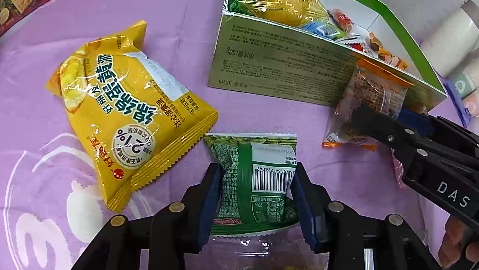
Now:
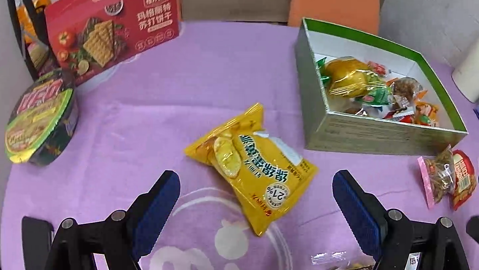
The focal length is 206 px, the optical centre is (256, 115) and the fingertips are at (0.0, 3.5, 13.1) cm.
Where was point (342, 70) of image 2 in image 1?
out of view
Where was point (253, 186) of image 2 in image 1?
[97, 126]
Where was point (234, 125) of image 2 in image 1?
[94, 41]
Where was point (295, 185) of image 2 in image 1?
[167, 132]
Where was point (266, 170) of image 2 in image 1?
[121, 103]
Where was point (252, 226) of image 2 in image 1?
[103, 193]
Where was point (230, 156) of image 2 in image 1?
[76, 80]
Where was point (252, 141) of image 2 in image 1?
[110, 60]
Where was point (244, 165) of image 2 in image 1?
[90, 93]
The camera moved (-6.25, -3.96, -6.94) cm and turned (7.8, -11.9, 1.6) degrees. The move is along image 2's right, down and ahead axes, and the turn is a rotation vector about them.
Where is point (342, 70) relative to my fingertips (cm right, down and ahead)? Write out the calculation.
In image 1: out of view, so can't triangulate
Depth by eye ≈ 23.5 cm
Right of the camera ≈ 10.7 cm
Down from the camera ≈ -5.5 cm
From the fingertips = (right, down, depth) - fingertips = (10.7, -5.5, 23.5) - (0.0, 3.5, 13.1) = (10.7, -9.0, 10.4) cm
Between the fingers? no
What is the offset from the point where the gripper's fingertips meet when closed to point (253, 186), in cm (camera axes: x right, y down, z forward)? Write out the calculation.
In image 1: (97, 126)
Lens distortion: too large to triangulate
Depth by eye ≈ 16.9 cm
Right of the camera ≈ -0.2 cm
Down from the camera ≈ 6.0 cm
From the fingertips = (right, down, depth) - fingertips = (-0.2, 6.0, 16.9) - (0.0, 3.5, 13.1) = (-0.2, 2.5, 3.8) cm
Between the fingers? no
